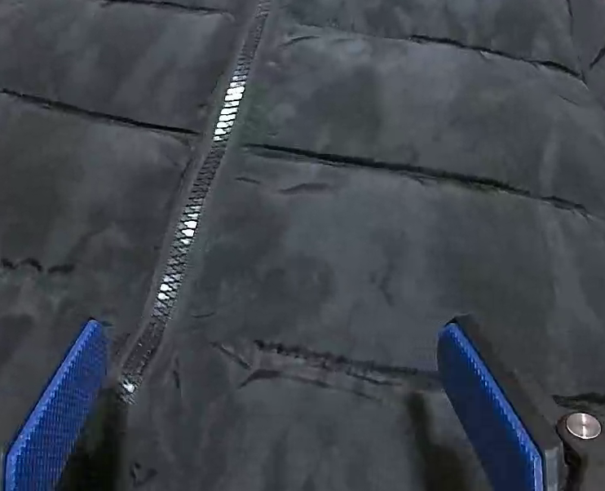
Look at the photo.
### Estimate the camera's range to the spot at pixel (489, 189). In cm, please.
Roughly 18.8 cm

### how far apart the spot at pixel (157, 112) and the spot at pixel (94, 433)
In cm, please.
Roughly 13.0 cm

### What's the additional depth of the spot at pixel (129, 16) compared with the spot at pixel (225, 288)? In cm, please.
Roughly 5.3 cm

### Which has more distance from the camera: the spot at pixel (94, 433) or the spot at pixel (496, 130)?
The spot at pixel (496, 130)

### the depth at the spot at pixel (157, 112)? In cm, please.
Roughly 19.8 cm

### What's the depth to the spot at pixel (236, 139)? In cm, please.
Roughly 19.5 cm

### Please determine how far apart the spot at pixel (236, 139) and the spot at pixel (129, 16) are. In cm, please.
Roughly 9.4 cm

